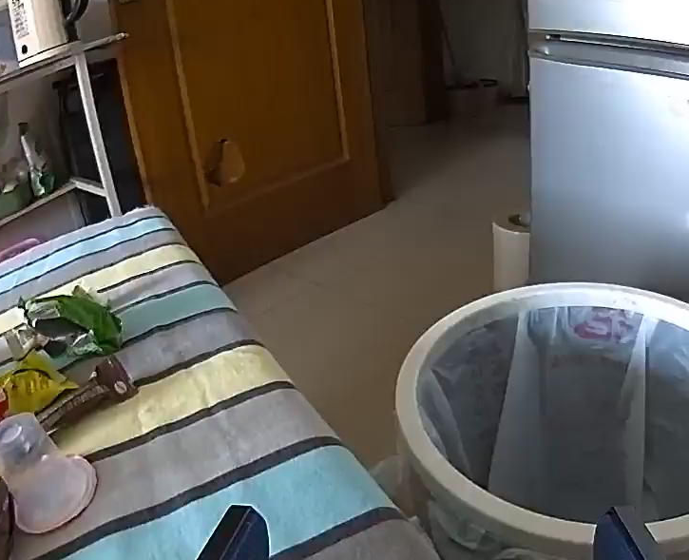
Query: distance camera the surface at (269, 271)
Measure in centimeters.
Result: approx. 166.2 centimeters
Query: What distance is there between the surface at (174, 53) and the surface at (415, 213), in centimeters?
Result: approx. 94.1 centimeters
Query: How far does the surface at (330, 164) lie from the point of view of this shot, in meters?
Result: approx. 1.775 meters
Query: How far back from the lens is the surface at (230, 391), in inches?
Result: approx. 11.6 inches
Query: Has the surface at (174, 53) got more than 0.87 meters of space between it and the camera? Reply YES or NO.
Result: YES
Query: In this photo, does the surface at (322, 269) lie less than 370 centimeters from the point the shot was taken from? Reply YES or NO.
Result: YES
